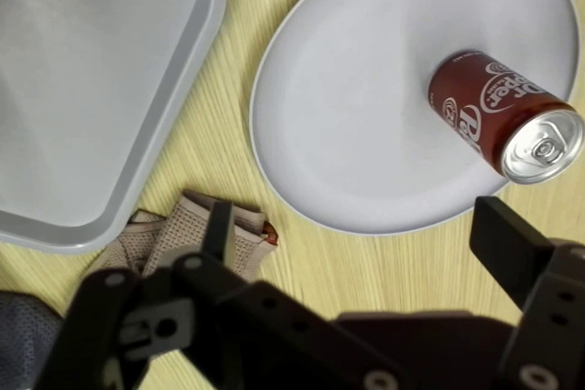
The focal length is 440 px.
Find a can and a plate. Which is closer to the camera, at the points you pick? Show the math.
Can: at (521, 127), depth: about 26.2 cm
Plate: at (370, 166), depth: about 39.6 cm
Compare the depths: 26.2 < 39.6
Closer to the camera: can
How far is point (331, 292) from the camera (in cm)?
49.5
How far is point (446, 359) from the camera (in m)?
0.081
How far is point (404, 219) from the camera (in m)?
0.436
